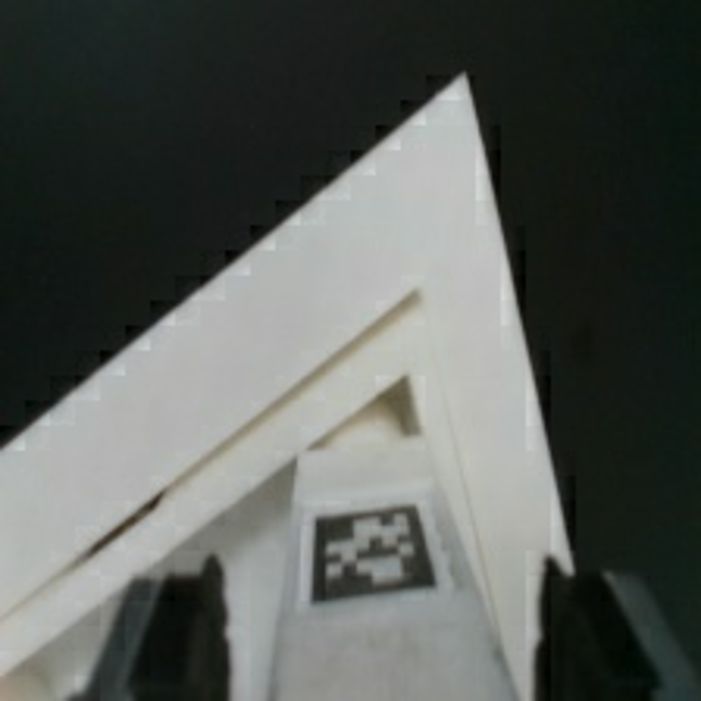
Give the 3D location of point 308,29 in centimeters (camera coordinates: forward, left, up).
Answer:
(13.3, 1.3, 4.8)

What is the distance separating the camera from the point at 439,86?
0.445 ft

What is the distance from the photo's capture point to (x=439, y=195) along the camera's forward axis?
0.111 m

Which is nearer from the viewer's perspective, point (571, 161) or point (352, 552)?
point (352, 552)

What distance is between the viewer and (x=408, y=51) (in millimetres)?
134

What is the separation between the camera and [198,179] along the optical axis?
0.136 meters

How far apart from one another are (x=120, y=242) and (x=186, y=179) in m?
0.021

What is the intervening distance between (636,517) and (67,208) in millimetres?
173

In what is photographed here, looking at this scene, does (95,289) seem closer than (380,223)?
No

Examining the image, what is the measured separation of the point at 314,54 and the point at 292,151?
0.051ft

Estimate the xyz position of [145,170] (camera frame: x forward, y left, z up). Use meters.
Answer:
(0.135, 0.057, 0.027)

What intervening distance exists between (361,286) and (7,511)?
0.089 metres

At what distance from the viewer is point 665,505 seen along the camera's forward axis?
0.151 m

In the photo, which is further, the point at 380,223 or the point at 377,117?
the point at 377,117

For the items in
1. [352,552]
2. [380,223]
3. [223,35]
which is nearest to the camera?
[352,552]

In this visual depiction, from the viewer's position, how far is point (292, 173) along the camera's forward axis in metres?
0.137

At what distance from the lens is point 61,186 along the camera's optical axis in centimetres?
13.5

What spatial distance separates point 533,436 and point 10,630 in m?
0.129

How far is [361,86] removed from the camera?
0.135 m

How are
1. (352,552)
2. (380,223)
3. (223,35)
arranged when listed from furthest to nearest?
(223,35) > (380,223) > (352,552)

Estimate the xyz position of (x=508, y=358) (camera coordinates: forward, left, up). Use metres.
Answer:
(0.115, -0.035, -0.002)

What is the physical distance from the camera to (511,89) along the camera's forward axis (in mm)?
136
